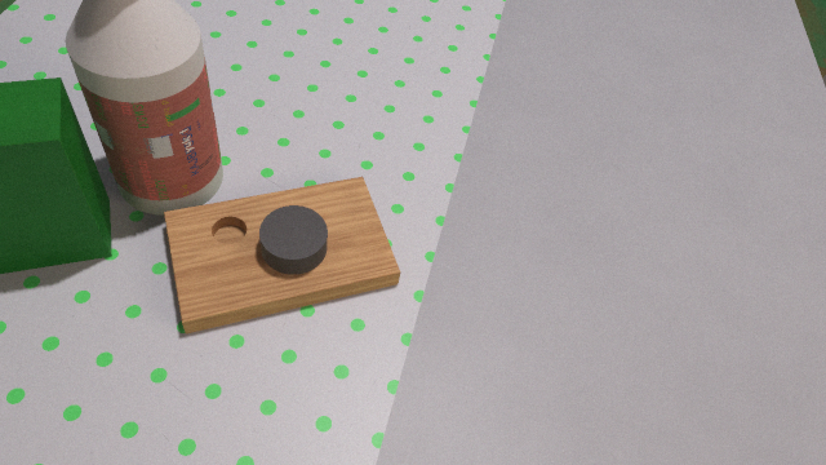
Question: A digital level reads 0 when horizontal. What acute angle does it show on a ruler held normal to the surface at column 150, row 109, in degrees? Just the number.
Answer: 0

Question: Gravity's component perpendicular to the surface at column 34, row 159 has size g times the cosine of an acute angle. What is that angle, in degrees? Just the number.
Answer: 90

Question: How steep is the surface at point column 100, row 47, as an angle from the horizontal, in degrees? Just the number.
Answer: 57

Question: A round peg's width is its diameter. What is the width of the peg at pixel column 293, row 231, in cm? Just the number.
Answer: 4

